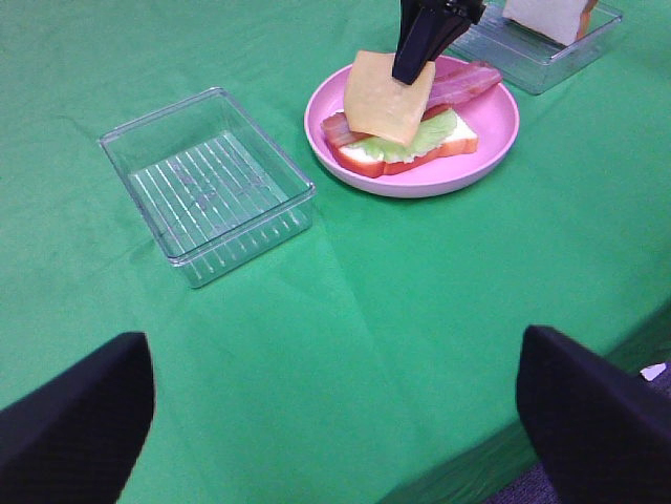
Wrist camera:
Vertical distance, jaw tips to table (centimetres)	24.5
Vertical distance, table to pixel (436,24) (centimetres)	12.9
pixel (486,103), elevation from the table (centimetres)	1.7
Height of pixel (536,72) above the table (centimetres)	2.4
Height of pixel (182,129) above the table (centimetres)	2.4
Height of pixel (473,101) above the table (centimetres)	1.8
